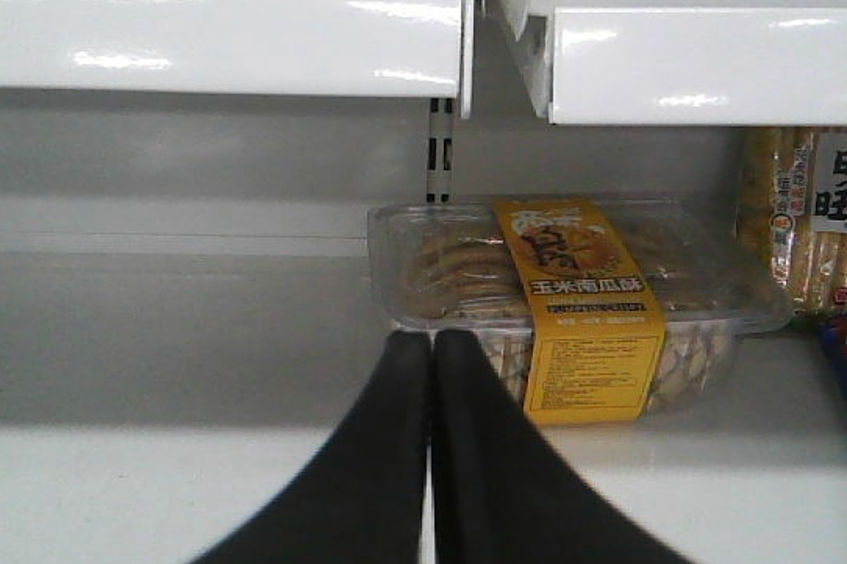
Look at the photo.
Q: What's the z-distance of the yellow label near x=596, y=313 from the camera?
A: I'd estimate 42.1 cm.
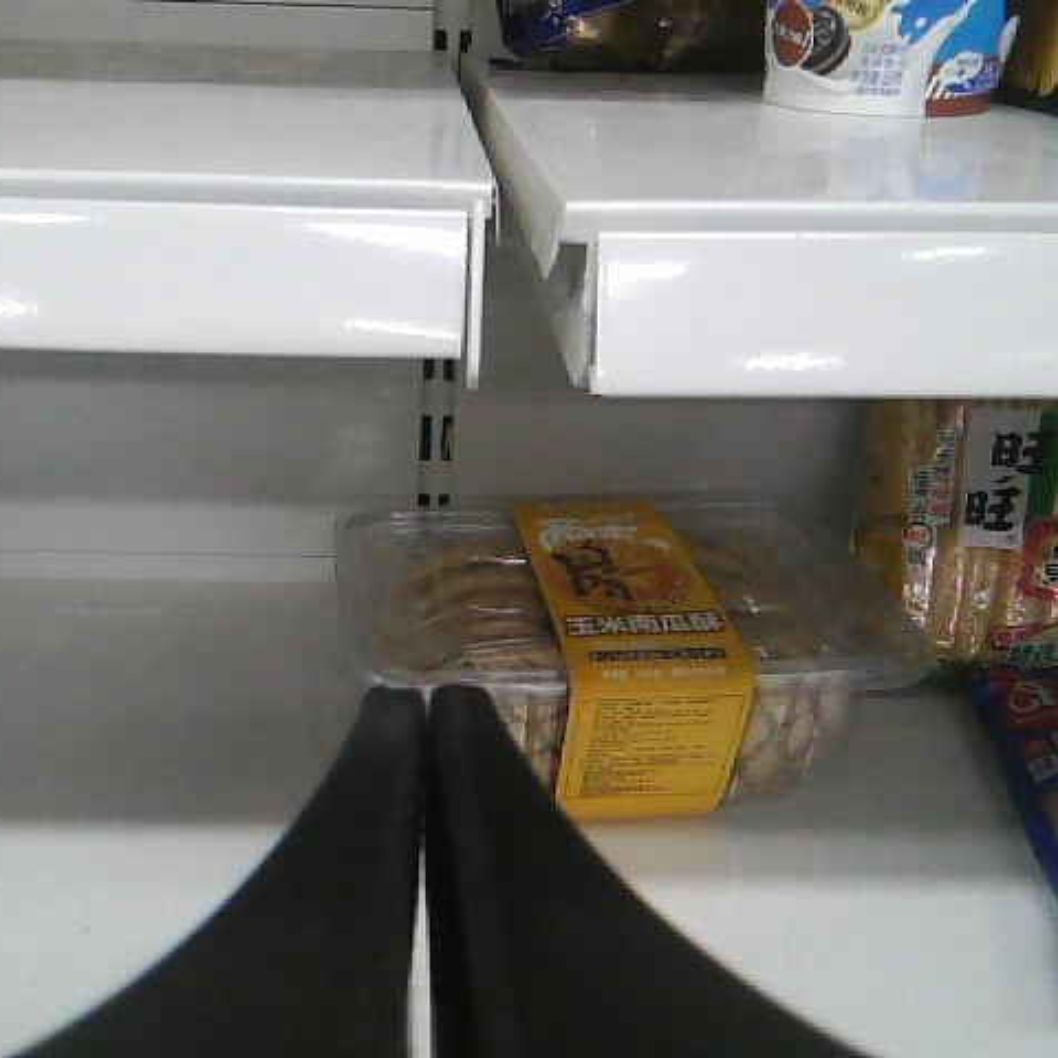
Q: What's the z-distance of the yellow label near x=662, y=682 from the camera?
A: I'd estimate 41.7 cm.
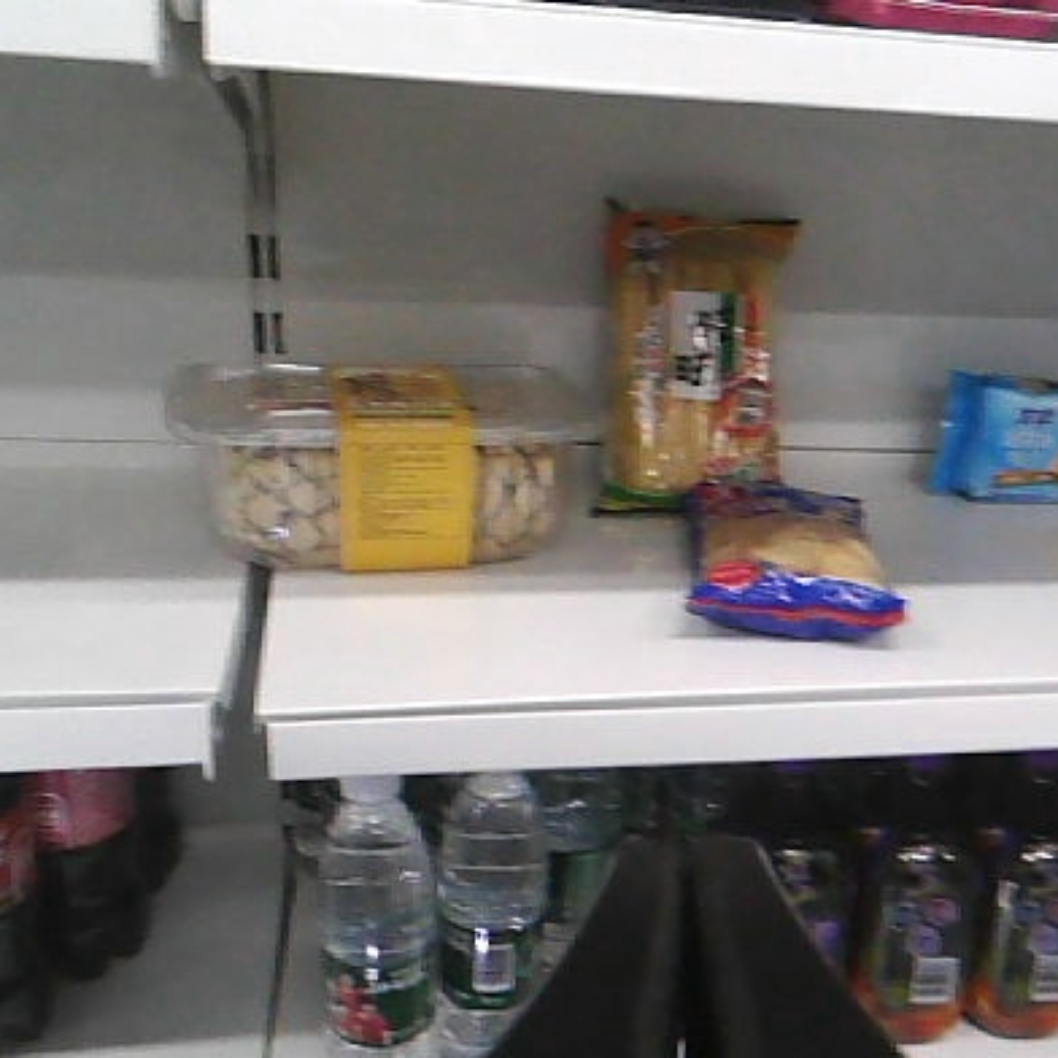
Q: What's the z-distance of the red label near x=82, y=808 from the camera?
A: I'd estimate 81.0 cm.
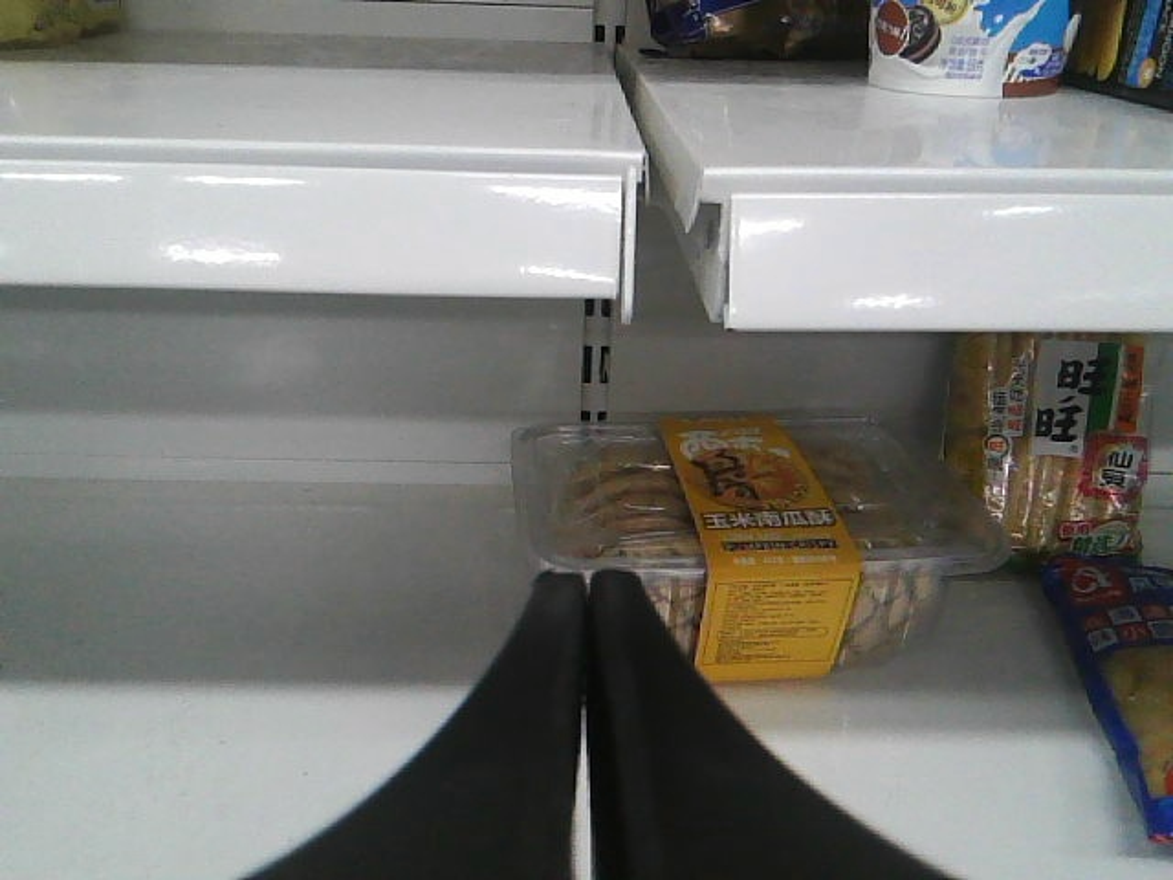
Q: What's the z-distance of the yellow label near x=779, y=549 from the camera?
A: I'd estimate 42.2 cm.
